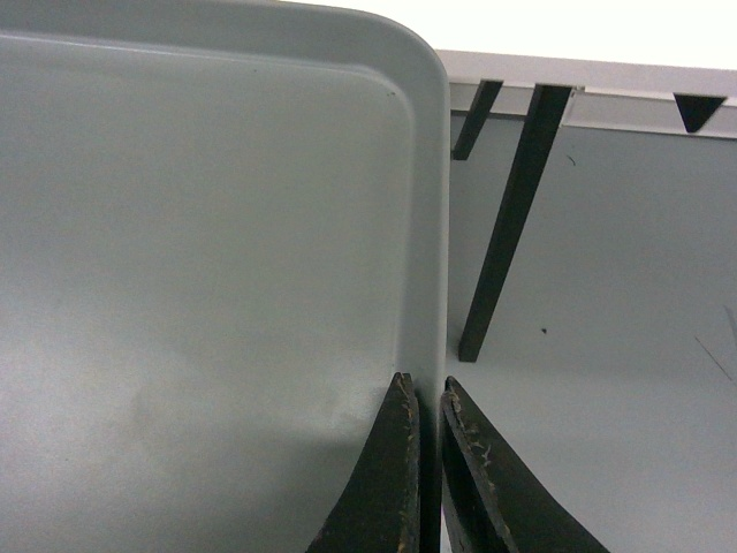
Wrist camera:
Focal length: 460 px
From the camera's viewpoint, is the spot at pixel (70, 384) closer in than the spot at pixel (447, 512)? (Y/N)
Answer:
N
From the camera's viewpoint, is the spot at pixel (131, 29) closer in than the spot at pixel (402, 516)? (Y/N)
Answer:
N
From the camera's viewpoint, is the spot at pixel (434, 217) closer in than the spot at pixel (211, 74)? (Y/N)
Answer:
Y
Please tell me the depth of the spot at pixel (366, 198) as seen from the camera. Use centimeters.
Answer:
~13.6 cm
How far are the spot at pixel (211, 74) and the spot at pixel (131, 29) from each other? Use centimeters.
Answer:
~2.9 cm
